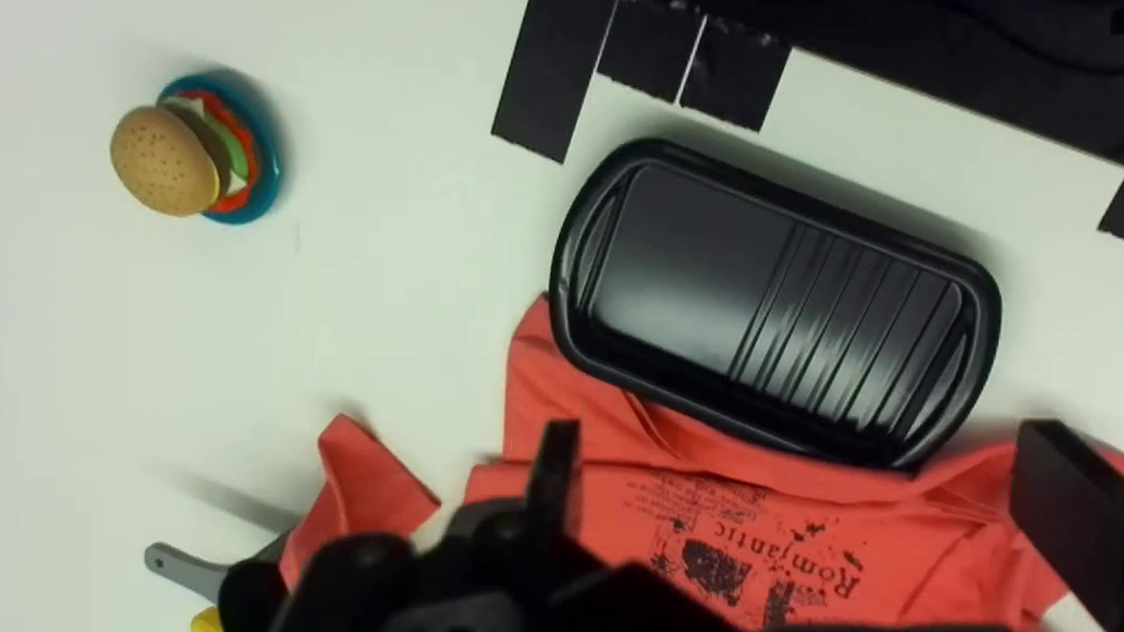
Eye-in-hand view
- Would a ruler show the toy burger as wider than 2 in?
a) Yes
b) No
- a)
